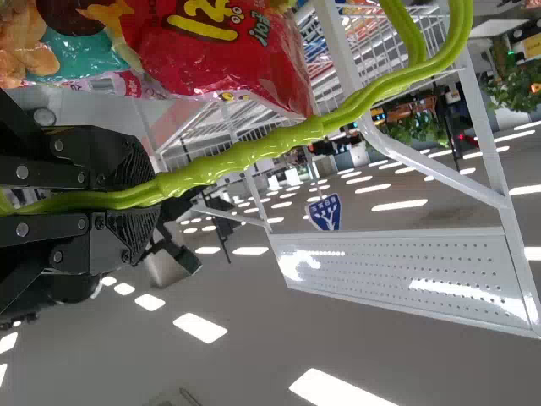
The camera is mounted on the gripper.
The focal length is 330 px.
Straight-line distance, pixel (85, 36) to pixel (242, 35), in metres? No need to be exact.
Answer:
0.11 m.
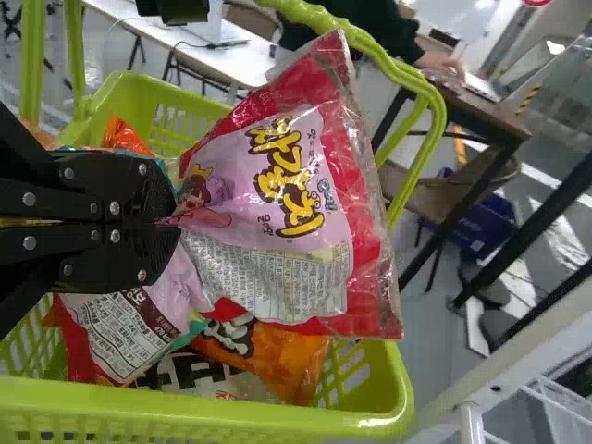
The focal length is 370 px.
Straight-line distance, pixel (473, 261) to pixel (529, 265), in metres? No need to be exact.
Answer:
0.62 m.
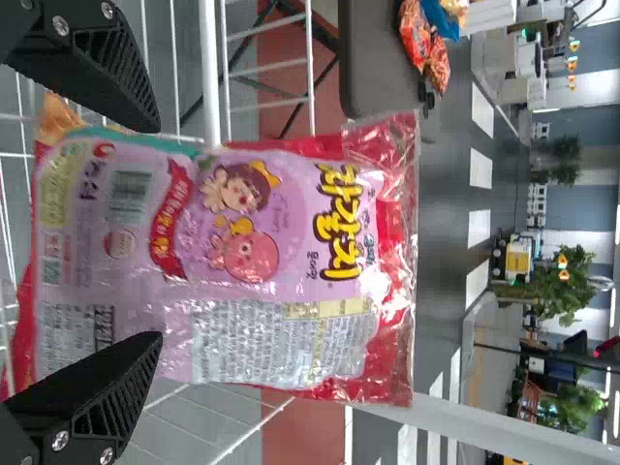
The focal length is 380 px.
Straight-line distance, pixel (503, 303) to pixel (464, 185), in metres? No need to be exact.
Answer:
3.26 m.
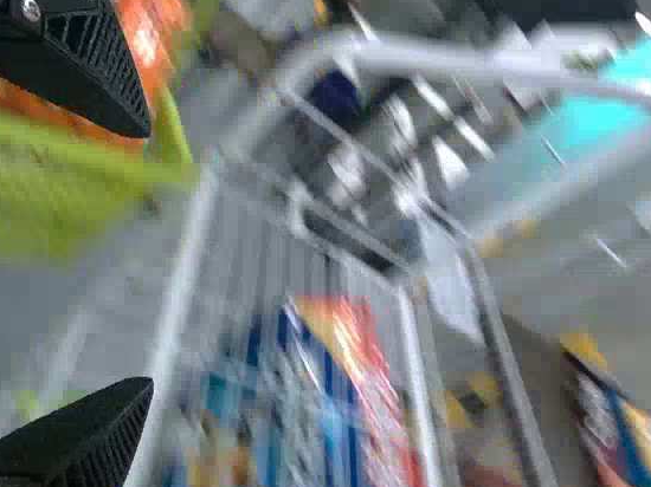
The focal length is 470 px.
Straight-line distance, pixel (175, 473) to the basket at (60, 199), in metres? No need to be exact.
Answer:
0.25 m.
